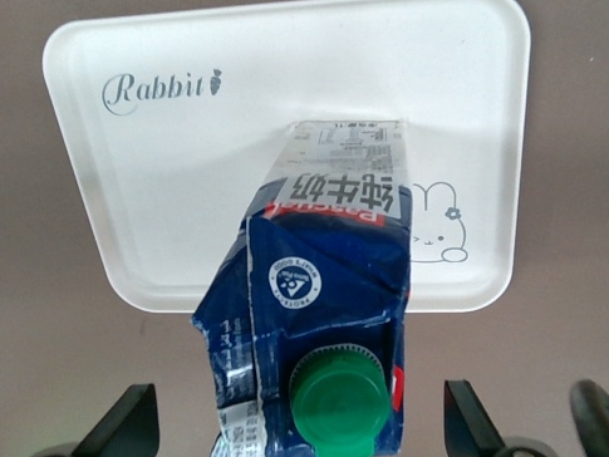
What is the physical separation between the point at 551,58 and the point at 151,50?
9.57 inches

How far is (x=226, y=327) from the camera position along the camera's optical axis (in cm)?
15.5

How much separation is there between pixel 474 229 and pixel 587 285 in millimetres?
97

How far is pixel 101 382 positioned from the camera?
0.459m

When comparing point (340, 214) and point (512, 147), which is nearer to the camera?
point (340, 214)

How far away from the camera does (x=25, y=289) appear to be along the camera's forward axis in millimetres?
419

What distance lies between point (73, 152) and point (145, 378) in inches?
8.45

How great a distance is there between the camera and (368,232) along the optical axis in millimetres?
148

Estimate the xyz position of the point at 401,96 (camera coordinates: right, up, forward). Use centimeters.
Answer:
(5.9, 8.1, 29.3)

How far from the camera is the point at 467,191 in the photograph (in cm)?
31.4

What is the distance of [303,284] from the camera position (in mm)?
147

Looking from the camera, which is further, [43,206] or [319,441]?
[43,206]

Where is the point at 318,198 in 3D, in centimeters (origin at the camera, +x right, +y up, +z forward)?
(0.5, 1.0, 16.9)

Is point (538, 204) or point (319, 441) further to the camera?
point (538, 204)

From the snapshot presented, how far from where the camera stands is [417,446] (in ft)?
1.442

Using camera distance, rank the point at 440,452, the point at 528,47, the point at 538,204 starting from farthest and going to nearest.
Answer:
the point at 440,452 → the point at 538,204 → the point at 528,47

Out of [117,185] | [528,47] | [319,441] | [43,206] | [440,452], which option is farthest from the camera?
[440,452]

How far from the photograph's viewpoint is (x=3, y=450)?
1.742 ft

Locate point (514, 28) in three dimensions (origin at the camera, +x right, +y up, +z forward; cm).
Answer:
(11.9, 11.4, 26.4)

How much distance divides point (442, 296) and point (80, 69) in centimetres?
29.3

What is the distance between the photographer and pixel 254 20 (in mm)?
286

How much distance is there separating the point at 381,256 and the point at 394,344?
0.028 metres

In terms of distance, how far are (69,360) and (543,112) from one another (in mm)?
437
